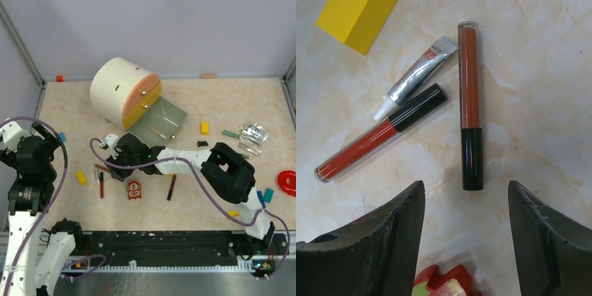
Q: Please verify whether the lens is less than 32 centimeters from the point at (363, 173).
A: Yes.
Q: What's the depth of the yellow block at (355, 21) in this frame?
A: It's roughly 16.8 centimeters from the lens.
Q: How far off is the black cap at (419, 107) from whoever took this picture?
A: 17.2 centimeters, roughly.
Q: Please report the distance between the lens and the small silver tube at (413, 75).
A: Maybe 17.3 centimeters.
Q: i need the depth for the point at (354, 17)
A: 16.8 centimeters from the camera.
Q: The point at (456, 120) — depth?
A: It's 17.7 centimeters away.
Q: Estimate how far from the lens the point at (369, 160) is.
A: 19.3 centimeters, roughly.
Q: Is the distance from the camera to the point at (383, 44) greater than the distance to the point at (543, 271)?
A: Yes.
